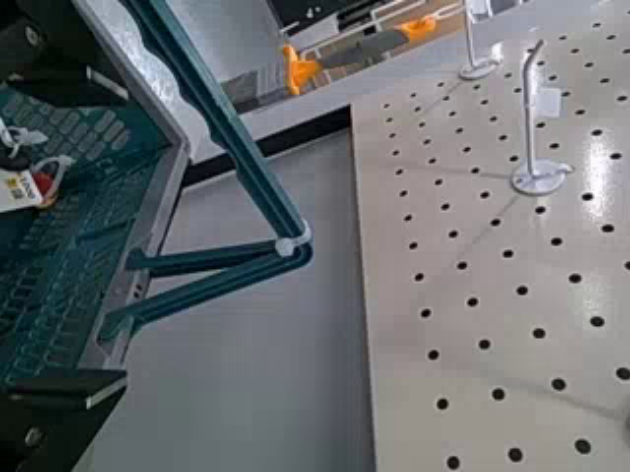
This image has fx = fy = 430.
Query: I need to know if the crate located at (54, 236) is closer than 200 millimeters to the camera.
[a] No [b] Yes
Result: a
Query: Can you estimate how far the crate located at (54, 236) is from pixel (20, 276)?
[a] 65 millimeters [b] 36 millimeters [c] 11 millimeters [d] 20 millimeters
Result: b
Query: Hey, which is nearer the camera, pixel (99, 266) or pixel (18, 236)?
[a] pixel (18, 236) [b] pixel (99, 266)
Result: b
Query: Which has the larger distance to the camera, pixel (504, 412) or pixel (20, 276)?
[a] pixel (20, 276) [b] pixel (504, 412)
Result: a
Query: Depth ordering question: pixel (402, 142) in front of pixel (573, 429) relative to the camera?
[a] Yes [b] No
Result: b
